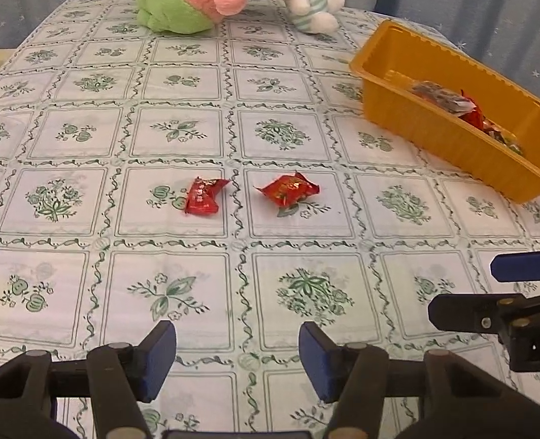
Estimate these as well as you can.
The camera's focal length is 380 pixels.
Input: From the camera, how far is the spot at pixel (x=153, y=9) in centimetres? Round it.
Output: 43
Input: Say whether the spot at pixel (x=535, y=115) sits closer to the lens than the spot at pixel (x=172, y=162) does.
Output: no
Input: Give me the range from the camera to the spot at pixel (x=217, y=295). In centimetres, please. Round it.
Output: 24
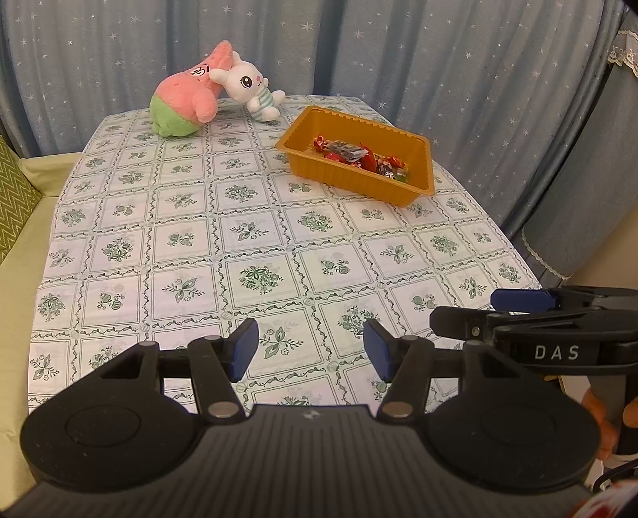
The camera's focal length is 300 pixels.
Input: From the camera, how far is the spot at pixel (x=414, y=168) in centimetres? Round it.
Output: 56
Input: Say whether the spot at pixel (x=519, y=197) sits closer to the lens than the spot at pixel (x=258, y=310) does.
Output: no
Input: Give me the range from the camera to the spot at pixel (x=119, y=236). In centimetres, please. Round it.
Output: 38
